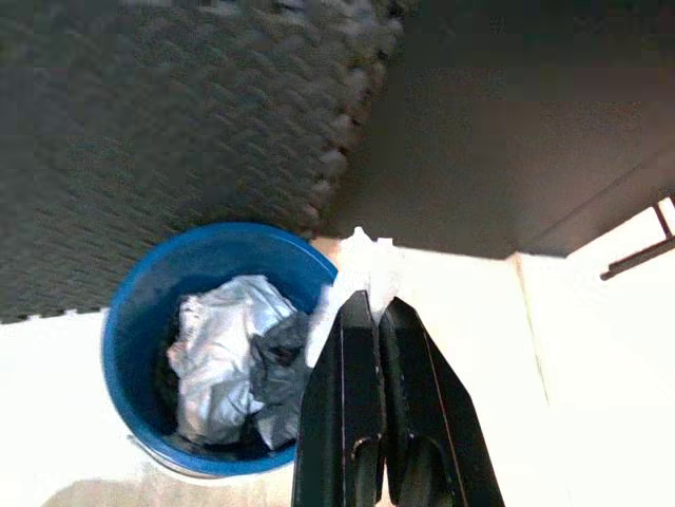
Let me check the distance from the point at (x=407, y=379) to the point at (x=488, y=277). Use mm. The distance is about 935 millimeters.
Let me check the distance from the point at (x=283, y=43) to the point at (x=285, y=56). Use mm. The distance is about 12 millimeters.
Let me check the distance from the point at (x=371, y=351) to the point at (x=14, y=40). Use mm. The distance is about 369 millimeters.
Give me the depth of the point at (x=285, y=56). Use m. The camera is 0.35 meters from the point at (x=285, y=56).
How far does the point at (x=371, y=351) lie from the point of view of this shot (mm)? 80 millimeters or so.
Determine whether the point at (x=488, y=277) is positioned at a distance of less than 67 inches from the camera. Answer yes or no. Yes.
